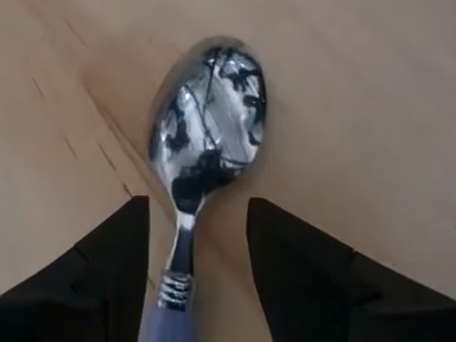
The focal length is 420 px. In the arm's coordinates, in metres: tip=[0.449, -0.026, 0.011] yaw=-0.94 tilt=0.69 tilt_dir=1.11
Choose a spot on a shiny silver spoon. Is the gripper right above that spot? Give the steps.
Shiny silver spoon: at (197, 163)
Spot straight below the gripper: (216, 222)
Error right in the picture ≈ -0.002 m
Error up in the picture ≈ 0.015 m
Picture right, in the arm's axes = (cos(yaw), sin(yaw)) = (cos(-0.94), sin(-0.94)) = (0.590, -0.808)
Picture up, in the arm's axes = (-sin(yaw), cos(yaw)) = (0.808, 0.590)
Move = error right × picture right + error up × picture up = -0.002 × (0.590, -0.808) + 0.015 × (0.808, 0.590) = (0.011, 0.010) m
New position = tip + move = (0.449, -0.026) + (0.011, 0.010) = (0.460, -0.016) m
Distance to move = √(0.011² + 0.010²) = 0.015 m
Lined up (within 0.02 m)? 0.015 < 0.02, so yes
